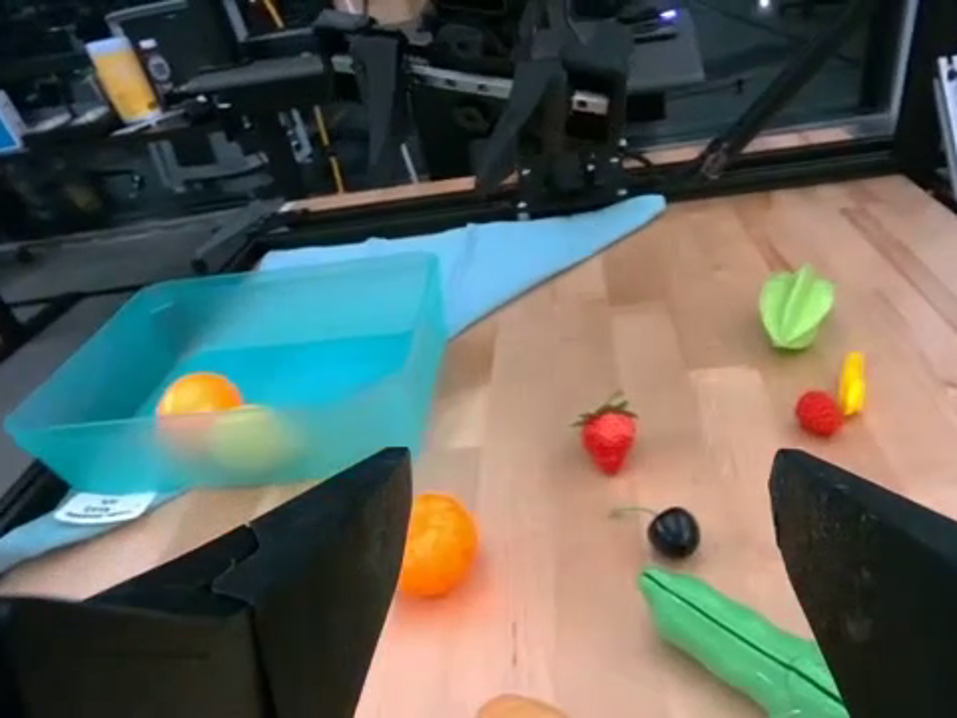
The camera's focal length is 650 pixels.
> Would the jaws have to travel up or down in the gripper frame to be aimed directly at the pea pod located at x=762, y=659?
Down.
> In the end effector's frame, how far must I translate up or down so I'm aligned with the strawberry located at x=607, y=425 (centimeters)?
10.4 centimeters down.
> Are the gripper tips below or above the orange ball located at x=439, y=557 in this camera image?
Above.
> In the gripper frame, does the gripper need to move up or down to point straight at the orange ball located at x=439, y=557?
Down.
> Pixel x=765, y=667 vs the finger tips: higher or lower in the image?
Lower.
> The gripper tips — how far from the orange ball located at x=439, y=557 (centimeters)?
21.7 centimeters.
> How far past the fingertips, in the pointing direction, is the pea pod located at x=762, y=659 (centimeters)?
9.8 centimeters.
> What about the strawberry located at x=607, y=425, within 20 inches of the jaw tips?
Yes.
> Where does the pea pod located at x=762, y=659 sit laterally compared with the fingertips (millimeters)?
77 millimeters to the right.
